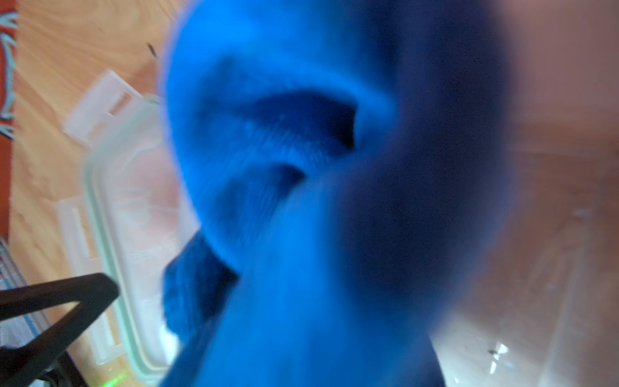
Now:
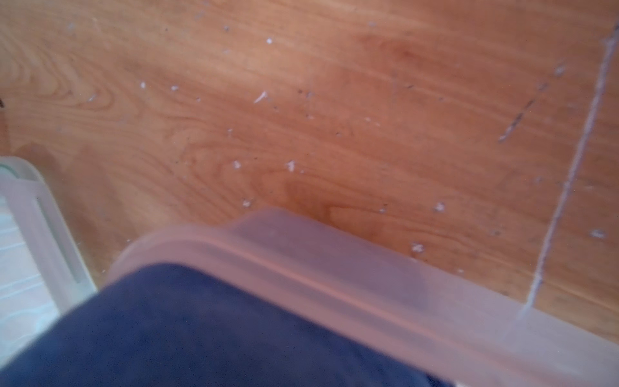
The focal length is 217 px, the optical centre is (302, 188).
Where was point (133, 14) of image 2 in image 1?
out of view
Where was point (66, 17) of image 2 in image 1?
out of view
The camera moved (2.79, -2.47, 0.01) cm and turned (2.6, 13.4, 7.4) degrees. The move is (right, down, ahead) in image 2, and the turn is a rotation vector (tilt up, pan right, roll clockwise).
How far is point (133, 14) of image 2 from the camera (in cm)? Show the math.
Match in image 1: out of view, so can't triangulate
Estimated depth ≈ 11.1 cm
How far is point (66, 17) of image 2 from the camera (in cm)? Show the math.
Match in image 1: out of view, so can't triangulate
Estimated depth ≈ 11.9 cm
